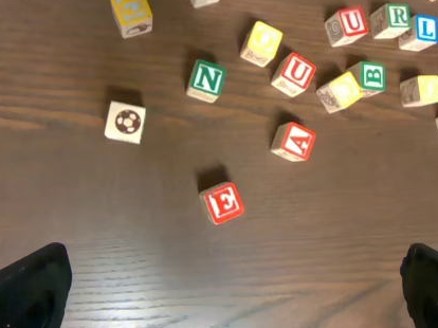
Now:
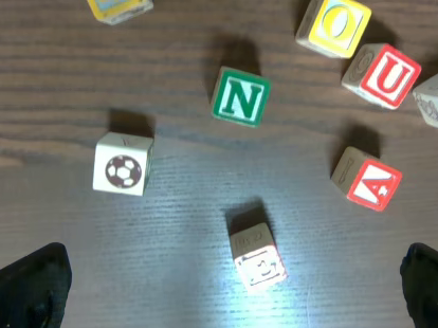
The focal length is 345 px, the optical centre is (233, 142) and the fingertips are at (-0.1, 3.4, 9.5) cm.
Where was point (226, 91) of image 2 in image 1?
[199, 73]
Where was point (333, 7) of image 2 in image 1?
[261, 30]
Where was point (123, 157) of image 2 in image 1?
[128, 111]
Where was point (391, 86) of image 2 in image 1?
[300, 76]
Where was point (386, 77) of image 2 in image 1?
[296, 70]
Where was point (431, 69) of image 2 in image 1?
[324, 78]
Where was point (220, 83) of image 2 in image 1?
[195, 67]
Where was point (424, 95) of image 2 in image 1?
[322, 89]
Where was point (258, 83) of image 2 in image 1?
[218, 69]
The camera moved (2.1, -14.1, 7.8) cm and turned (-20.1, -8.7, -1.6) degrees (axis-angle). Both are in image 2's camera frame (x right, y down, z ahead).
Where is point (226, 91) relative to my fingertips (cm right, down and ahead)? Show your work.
Same point in image 1: (199, 73)
Lens distortion: small
Without the rotation = (199, 73) rotated by (20.1, 8.7, 1.6) degrees = (255, -69)
Parallax in y = -69 - 91 = -160 px
Pixels from centre = -69 - 142 = -211 px
Depth = (focal length × move down - pixels from centre × move ahead) / parallax = (345 × (-14.1) - (-211) × 7.8) / (-160) = (-4864.5 - (-1645.8)) / (-160) = -3218.7 / (-160) = 20.1 cm
Right of the camera = (x - centre x) × depth / focal length = (226 - 233) × 20.1 / 345 = -0.4 cm
Down from the camera = (y - centre y) × depth / focal length = (91 - 142) × 20.1 / 345 = -3.0 cm
From the fingertips = (right, down, depth) - fingertips = (-0.4, -3.0, 20.1) - (-0.1, 3.4, 9.5) = (-0.3, -6.4, 10.6) cm
Between the fingers? no
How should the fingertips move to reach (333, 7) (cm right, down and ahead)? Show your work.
Same point in image 1: (261, 30)
Lens distortion: small
Without the rotation = (261, 30) rotated by (20.1, 8.7, 1.6) degrees = (333, -133)
Parallax in y = -133 - 7 = -140 px
Pixels from centre = -133 - 142 = -275 px
Depth = (focal length × move down - pixels from centre × move ahead) / parallax = (345 × (-14.1) - (-275) × 7.8) / (-140) = (-4864.5 - (-2145)) / (-140) = -2719.5 / (-140) = 19.4 cm
Right of the camera = (x - centre x) × depth / focal length = (333 - 233) × 19.4 / 345 = 5.6 cm
Down from the camera = (y - centre y) × depth / focal length = (7 - 142) × 19.4 / 345 = -7.6 cm
From the fingertips = (right, down, depth) - fingertips = (5.6, -7.6, 19.4) - (-0.1, 3.4, 9.5) = (5.7, -11.0, 9.9) cm
Between the fingers? no
